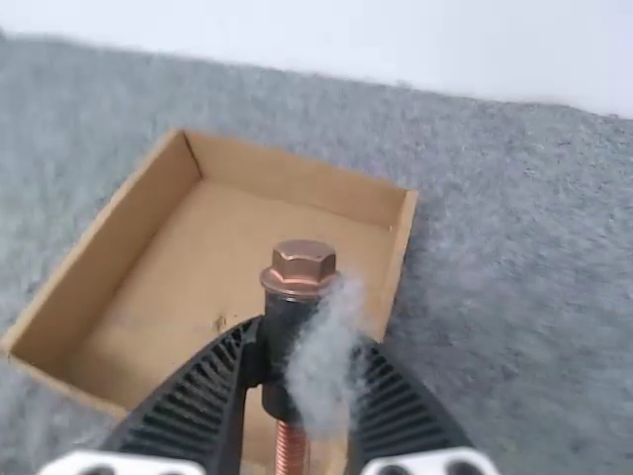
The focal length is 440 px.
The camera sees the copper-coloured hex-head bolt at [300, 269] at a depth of 0.112m.
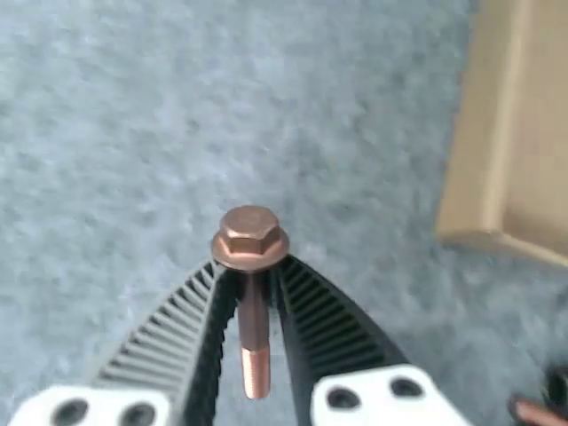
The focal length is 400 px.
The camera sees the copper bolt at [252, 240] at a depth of 0.108m.
